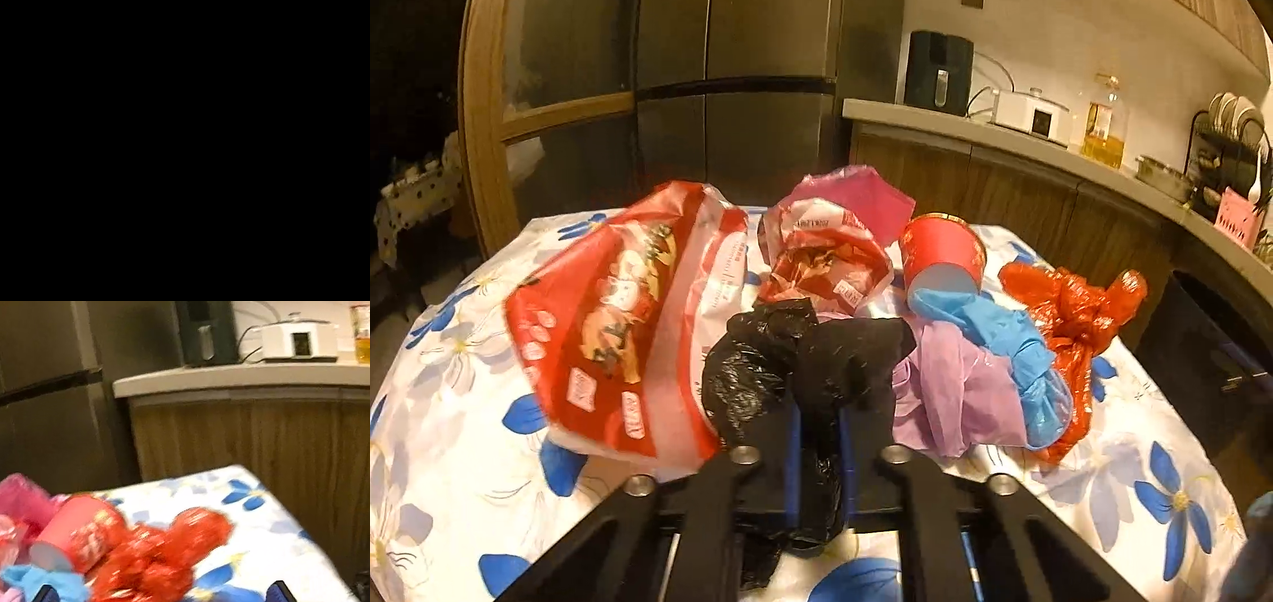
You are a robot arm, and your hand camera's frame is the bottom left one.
Report the depth value at the wooden counter located at 298,383.
Answer: Roughly 0.751 meters from the viewpoint.
Report the depth value at the tall fridge located at 40,309.
Answer: Roughly 0.802 meters from the viewpoint.
Report the depth value at the surface at 100,365.
Answer: Roughly 0.880 meters from the viewpoint.
Report the depth value at the surface at 302,334.
Answer: Roughly 0.920 meters from the viewpoint.
Report the depth value at the surface at 177,434.
Answer: Roughly 0.931 meters from the viewpoint.
Report the depth value at the surface at 86,463.
Answer: Roughly 0.917 meters from the viewpoint.
